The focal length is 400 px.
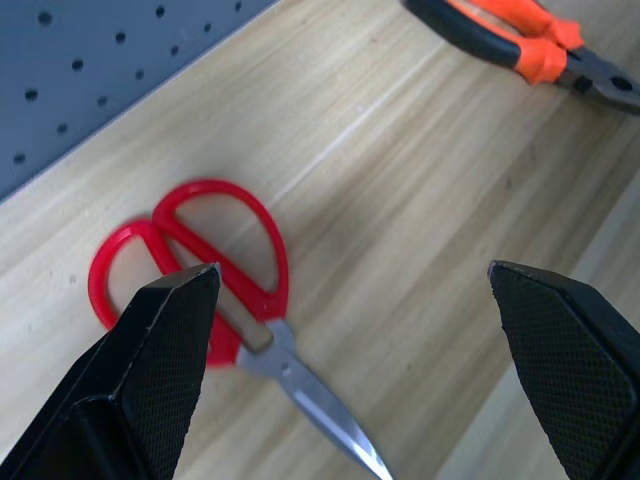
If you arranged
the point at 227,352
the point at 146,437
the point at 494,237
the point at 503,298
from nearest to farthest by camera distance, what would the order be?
the point at 146,437, the point at 503,298, the point at 227,352, the point at 494,237

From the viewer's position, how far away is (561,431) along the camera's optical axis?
0.07 meters

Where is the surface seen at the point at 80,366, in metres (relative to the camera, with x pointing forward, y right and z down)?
(0.062, -0.037, 0.020)

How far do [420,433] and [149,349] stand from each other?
155mm

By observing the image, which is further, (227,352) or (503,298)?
(227,352)

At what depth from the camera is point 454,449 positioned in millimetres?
178

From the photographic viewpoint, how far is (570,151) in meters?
0.24

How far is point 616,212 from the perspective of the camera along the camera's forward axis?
0.22 meters

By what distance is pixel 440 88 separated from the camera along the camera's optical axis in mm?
247

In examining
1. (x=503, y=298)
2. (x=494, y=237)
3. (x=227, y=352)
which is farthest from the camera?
(x=494, y=237)

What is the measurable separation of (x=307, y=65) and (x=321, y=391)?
0.19 m

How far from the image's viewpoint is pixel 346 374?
0.19 m

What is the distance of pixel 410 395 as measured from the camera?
18.5 centimetres

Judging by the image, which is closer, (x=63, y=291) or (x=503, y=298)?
(x=503, y=298)

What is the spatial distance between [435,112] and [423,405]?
0.550 feet

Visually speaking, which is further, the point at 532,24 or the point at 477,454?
the point at 532,24

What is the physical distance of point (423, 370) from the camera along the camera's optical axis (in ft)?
0.62

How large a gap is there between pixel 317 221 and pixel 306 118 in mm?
66

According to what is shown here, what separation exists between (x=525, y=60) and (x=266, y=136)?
161mm

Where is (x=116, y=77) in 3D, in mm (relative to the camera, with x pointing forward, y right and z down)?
(214, -109, -90)

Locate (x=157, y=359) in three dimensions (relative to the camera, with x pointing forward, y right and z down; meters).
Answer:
(0.067, -0.027, 0.020)

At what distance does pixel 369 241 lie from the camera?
209 millimetres

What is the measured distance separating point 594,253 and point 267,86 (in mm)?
211
